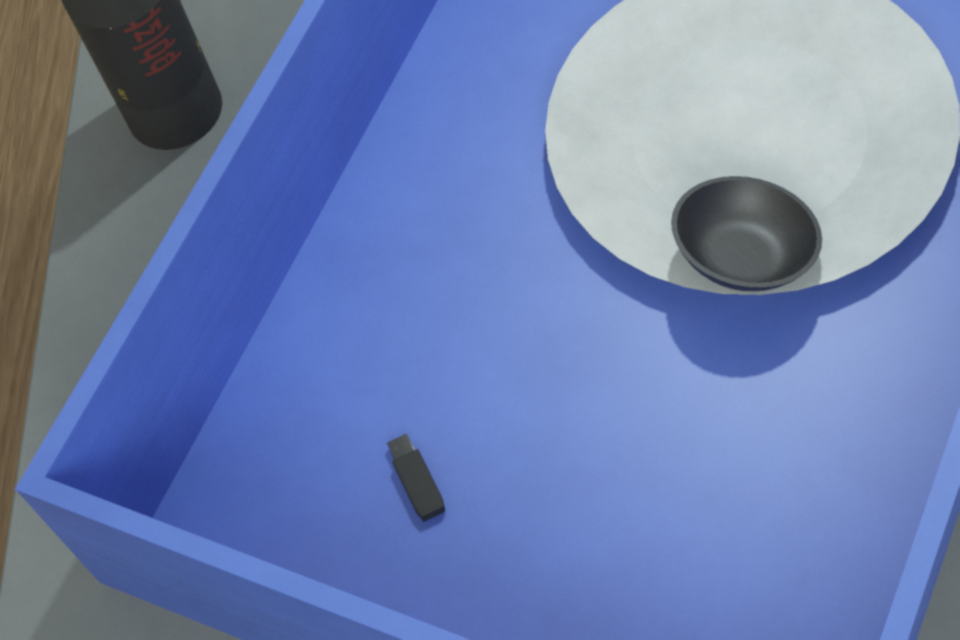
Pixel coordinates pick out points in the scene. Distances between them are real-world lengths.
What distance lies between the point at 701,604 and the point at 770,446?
93 mm

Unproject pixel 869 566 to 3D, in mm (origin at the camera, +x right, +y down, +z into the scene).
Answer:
(192, 121, 848)

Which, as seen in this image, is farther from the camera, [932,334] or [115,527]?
[932,334]

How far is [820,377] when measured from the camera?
2.962 ft

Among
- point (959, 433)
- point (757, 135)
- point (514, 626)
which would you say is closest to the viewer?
point (959, 433)

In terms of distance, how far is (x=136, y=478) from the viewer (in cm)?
88.7

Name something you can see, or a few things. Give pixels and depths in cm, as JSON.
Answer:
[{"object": "plug", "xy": [416, 478], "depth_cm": 89.7}]

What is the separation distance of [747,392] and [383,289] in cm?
21.2

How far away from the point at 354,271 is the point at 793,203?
24.7 centimetres

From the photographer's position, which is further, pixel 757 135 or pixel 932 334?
pixel 757 135

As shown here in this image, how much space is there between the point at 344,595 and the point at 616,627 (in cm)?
16.3

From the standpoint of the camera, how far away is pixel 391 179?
3.295 feet

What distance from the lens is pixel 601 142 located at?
0.98 metres

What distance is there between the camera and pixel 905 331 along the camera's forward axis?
0.91m

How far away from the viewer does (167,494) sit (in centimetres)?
92.2

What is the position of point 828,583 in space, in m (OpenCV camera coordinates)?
(0.171, 0.130, 0.847)

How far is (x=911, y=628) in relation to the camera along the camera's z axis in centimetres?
71.1

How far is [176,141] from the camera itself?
40.76 inches
